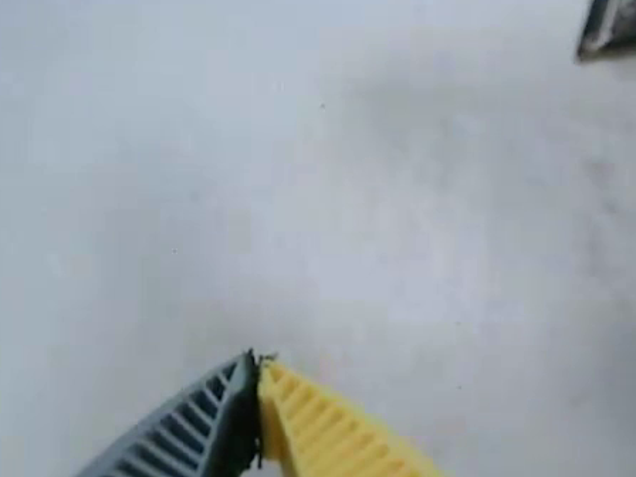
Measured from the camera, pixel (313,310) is 18.3 cm away.
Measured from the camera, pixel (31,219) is 22.8 cm away.
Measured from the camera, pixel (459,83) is 20.3 cm away.
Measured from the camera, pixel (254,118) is 21.9 cm away.
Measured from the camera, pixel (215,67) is 23.4 cm away.
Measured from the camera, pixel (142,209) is 21.6 cm away.
